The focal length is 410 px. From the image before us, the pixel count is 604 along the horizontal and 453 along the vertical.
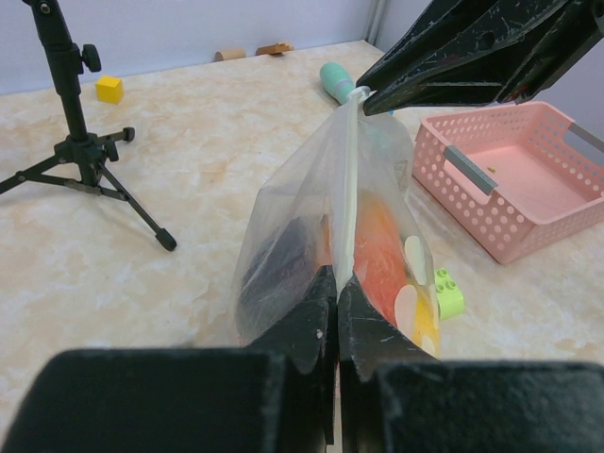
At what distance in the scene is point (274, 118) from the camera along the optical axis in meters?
0.613

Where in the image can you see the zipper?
(351, 175)

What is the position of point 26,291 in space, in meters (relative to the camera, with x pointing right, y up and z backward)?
(-0.229, -0.054, -0.358)

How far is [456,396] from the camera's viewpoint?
1.22 inches

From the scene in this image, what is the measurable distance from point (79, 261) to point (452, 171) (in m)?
0.482

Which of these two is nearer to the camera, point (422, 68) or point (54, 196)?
point (422, 68)

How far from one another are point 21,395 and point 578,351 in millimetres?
496

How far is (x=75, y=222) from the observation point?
1.372ft

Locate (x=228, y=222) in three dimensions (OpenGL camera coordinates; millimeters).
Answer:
(-78, 5, -450)

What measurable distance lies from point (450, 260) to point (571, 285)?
15.7 cm

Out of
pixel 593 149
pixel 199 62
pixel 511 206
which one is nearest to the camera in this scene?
pixel 511 206

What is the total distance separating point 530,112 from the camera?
64.1 centimetres

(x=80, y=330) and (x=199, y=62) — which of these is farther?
(x=199, y=62)

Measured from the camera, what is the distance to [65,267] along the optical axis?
1.246ft

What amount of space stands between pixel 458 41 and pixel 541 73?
5.4 centimetres

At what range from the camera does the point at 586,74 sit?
2.138 feet

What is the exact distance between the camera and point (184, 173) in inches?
19.48

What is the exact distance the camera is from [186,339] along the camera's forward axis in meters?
0.349
